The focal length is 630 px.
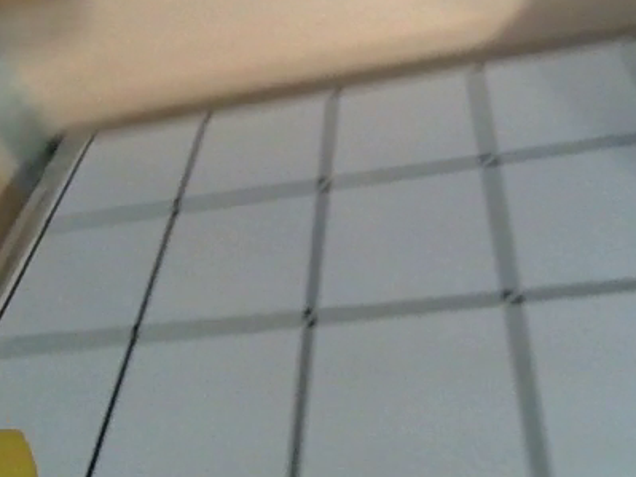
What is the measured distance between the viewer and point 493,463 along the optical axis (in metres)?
0.246

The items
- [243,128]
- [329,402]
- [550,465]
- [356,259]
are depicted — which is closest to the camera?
[550,465]

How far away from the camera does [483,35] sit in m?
0.452

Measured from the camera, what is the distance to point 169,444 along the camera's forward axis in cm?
29.3

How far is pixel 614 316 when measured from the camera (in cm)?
27.5

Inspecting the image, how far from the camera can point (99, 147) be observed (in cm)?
49.3

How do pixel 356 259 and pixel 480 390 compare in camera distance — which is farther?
pixel 356 259

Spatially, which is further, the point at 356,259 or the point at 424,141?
the point at 424,141

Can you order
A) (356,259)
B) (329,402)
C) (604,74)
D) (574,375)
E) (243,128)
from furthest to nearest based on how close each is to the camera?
(243,128)
(604,74)
(356,259)
(329,402)
(574,375)

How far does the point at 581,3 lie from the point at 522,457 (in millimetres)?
326

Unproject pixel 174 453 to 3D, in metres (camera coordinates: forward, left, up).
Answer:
(0.289, 0.065, -0.098)

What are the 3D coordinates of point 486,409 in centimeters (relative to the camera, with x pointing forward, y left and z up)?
(26.2, -7.1, -7.1)

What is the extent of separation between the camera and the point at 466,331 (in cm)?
29.1

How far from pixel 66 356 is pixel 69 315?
3.1cm

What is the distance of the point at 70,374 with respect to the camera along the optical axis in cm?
33.9

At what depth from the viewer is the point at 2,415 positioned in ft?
1.091

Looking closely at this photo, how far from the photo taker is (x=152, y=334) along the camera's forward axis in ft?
1.126

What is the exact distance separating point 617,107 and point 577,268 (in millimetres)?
126

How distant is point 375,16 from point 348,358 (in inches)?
10.45

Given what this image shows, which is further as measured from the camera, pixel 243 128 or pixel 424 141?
pixel 243 128

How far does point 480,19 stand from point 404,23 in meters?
0.054

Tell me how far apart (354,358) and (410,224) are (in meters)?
0.088

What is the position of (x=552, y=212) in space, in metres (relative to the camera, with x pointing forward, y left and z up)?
(0.324, -0.122, 0.013)
